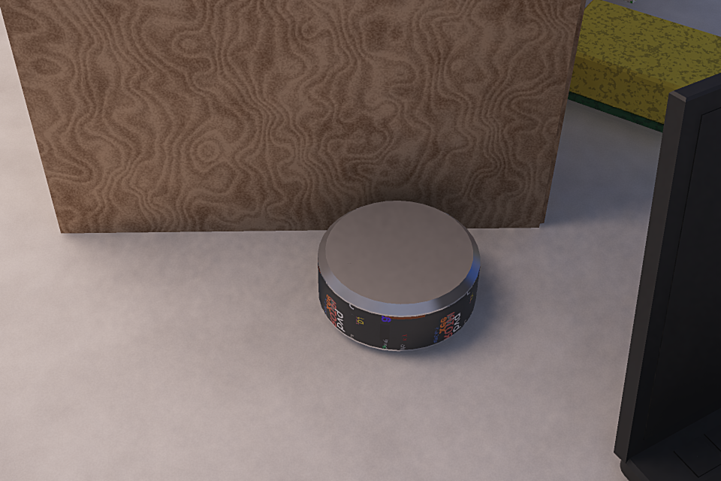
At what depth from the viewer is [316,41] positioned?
0.49 m

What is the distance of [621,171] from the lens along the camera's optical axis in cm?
62.2

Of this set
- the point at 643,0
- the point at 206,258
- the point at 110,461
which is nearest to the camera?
the point at 110,461

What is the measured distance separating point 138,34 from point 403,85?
0.441 ft

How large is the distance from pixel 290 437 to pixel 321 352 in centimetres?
5.5

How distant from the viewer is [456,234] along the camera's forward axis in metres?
0.53

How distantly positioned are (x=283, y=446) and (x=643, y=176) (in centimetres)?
29.2

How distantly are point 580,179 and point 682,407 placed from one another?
19.7cm

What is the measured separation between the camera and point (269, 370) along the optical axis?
0.51 meters

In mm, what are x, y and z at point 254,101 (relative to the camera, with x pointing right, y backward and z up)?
(-55, -516, 72)

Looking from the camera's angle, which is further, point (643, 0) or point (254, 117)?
point (643, 0)

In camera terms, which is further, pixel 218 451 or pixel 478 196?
pixel 478 196

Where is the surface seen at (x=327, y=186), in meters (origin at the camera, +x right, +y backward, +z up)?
(-0.018, -0.557, 0.030)

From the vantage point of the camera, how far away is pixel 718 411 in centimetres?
47.5

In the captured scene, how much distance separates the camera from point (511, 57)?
502 mm

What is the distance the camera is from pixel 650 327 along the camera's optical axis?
406 millimetres

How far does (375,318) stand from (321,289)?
3.9cm

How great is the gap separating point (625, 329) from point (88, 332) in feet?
0.93

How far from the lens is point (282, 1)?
0.48 meters

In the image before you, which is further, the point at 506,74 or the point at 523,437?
the point at 506,74

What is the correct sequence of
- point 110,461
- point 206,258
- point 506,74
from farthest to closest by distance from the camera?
point 206,258 → point 506,74 → point 110,461

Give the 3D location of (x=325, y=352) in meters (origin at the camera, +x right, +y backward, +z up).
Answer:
(-0.018, -0.514, -0.058)

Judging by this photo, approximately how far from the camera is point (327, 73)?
0.51 meters
